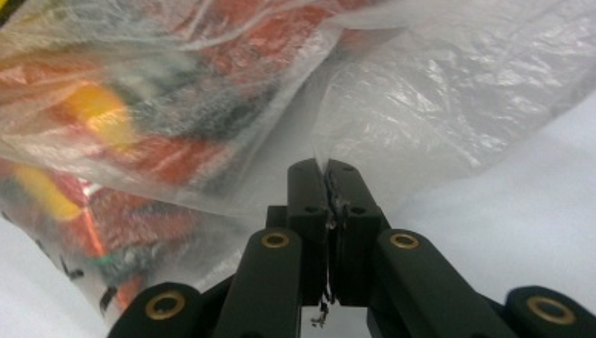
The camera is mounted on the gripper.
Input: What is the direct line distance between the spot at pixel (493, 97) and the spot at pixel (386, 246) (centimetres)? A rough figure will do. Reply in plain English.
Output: ~15 centimetres
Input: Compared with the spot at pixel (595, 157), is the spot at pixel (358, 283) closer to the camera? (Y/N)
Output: Y
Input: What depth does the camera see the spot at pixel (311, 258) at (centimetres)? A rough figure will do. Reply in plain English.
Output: It's about 8 centimetres away.
